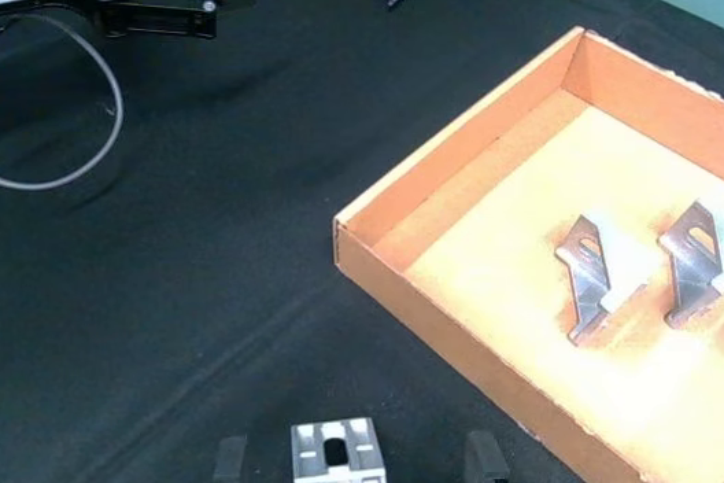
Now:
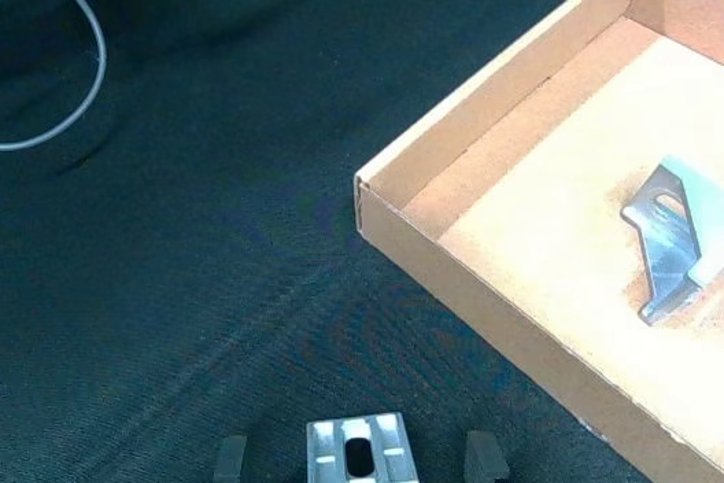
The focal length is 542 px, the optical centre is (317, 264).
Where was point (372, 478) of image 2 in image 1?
[346, 466]
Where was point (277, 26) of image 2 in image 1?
[266, 85]
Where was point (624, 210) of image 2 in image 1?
[557, 251]
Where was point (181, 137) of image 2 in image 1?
[182, 180]
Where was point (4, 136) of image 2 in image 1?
[27, 176]
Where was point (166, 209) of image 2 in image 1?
[168, 242]
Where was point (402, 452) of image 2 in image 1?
[372, 448]
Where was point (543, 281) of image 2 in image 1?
[490, 309]
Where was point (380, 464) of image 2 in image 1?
[353, 457]
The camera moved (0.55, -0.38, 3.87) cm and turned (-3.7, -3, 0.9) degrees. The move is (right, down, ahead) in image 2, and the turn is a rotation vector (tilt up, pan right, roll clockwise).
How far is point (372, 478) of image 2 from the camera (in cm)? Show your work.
In image 1: (346, 466)
Lens distortion: small
With the camera's turn undone = (346, 466) rotated by (3.7, 3, -0.9) degrees = (376, 427)
Disparity in y = 427 − 478 = -51 px
Pixels from centre = 427 − 264 = 163 px
Depth = (focal length × move down − pixels from centre × move ahead) / disparity = (542 × (-0.38) − 163 × 3.87) / (-51) = (-205.96 − 630.81) / (-51) = -836.77 / (-51) = 16.4 cm
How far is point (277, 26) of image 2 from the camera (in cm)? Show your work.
In image 1: (266, 85)
Lens distortion: small
With the camera's turn undone = (266, 85) rotated by (3.7, 3, -0.9) degrees = (291, 47)
Disparity in y = 47 − 26 = 21 px
Pixels from centre = 47 − 264 = -217 px
Depth = (focal length × move down − pixels from centre × move ahead) / disparity = (542 × (-0.38) − (-217) × 3.87) / 21 = (-205.96 − (-839.79)) / 21 = 633.83 / 21 = 30.2 cm
